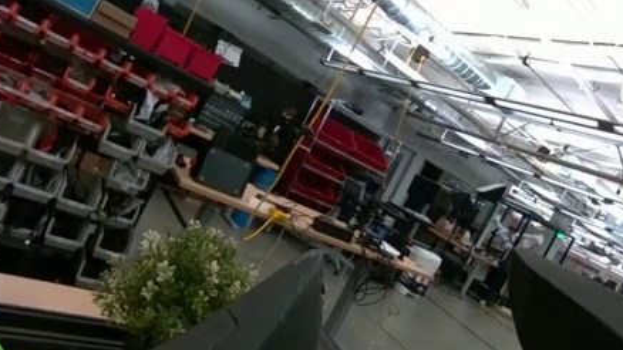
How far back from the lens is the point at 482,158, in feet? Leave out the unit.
16.9
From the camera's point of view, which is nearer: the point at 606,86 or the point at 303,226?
point at 303,226
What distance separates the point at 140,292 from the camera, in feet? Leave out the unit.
1.7
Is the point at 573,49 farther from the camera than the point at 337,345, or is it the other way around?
point at 573,49
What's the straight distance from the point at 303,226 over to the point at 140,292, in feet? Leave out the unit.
6.4
